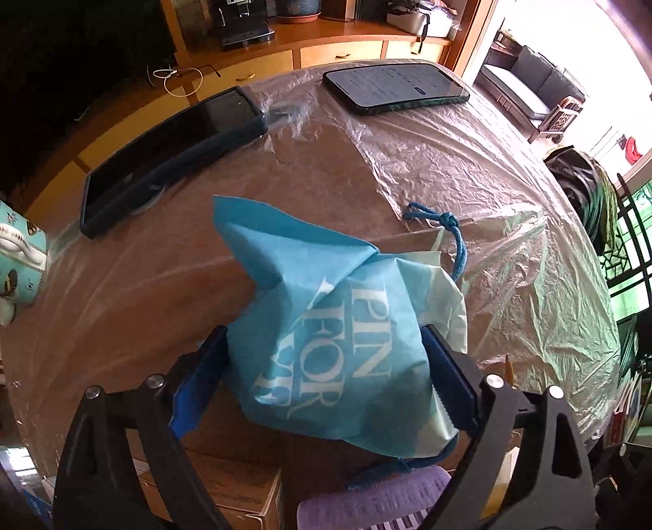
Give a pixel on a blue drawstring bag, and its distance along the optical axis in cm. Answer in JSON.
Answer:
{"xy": [338, 338], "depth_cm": 7.9}

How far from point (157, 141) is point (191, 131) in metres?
0.030

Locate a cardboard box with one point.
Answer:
(240,489)

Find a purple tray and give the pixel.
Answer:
[366, 506]

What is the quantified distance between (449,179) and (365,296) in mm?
118

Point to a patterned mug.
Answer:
(20, 261)

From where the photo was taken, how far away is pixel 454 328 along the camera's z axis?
103 mm

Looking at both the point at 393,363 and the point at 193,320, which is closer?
the point at 393,363

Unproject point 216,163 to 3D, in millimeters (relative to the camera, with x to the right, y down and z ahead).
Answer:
(-71, -66, 144)

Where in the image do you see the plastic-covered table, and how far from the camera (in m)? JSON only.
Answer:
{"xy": [509, 228], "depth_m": 0.139}

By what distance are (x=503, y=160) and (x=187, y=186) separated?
0.246m

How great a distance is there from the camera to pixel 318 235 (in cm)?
8.6

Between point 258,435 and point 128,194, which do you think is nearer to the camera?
point 258,435

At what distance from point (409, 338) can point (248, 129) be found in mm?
150

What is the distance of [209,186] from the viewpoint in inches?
5.43

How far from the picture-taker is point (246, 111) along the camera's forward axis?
0.143m

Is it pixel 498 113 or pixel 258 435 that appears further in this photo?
pixel 498 113

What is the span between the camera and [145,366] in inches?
4.09

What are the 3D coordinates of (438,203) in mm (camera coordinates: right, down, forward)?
(71, -38, 141)

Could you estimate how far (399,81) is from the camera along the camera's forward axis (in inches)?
6.97

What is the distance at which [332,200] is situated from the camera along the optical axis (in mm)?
138

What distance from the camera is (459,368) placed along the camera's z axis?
0.241 feet
